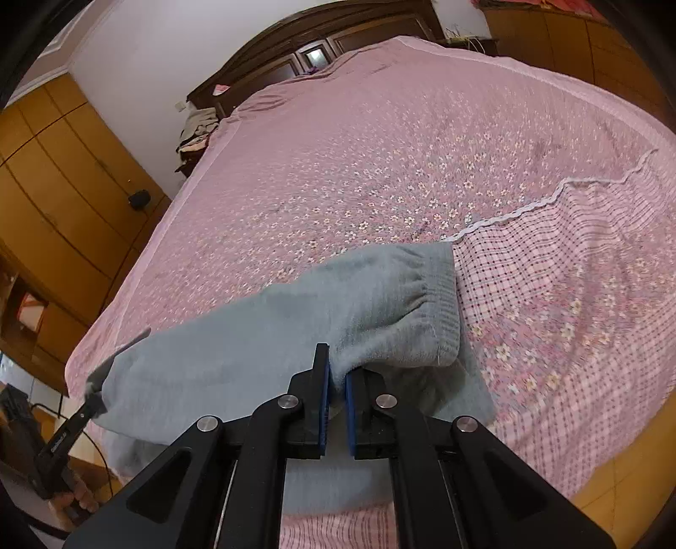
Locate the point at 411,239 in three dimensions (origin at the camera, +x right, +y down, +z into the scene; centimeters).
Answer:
(7.3, -4.4, 24.8)

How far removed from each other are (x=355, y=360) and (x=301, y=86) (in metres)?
1.655

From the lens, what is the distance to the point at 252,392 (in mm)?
150

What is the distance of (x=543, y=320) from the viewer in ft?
0.467

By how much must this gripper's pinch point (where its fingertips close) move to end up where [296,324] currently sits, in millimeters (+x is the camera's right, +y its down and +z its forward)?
(-27, -11, 31)

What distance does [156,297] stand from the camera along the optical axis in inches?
17.86

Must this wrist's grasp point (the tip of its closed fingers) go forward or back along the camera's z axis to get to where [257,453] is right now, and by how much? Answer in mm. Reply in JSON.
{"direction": "back", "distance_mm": 78}

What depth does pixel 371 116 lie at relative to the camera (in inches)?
19.15

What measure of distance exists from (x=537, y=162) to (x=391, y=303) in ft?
0.885

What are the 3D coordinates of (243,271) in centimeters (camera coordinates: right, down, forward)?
(-12.9, -1.7, 34.4)

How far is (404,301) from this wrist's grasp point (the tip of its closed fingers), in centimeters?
4.3

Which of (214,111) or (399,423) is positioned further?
(214,111)

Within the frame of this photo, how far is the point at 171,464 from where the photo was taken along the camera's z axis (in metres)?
0.044

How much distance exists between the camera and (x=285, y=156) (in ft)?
1.785

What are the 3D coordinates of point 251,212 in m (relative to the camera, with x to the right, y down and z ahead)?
(-0.154, -0.128, 0.438)

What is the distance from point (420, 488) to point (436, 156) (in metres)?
0.359

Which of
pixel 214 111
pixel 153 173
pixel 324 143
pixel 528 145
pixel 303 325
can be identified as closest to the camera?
pixel 303 325

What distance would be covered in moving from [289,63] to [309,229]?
1.882m

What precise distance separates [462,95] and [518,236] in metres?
0.411

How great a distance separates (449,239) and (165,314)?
0.455 metres

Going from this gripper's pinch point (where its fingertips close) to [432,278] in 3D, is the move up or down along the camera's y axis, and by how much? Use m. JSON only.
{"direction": "up", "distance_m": 0.039}

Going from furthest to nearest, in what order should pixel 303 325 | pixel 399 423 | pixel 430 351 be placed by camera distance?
1. pixel 303 325
2. pixel 430 351
3. pixel 399 423

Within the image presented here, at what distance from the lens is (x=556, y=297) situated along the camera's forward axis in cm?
14.2

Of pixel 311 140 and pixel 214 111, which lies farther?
pixel 214 111

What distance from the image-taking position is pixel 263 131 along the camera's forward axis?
0.883 metres

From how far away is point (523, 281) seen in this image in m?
0.166
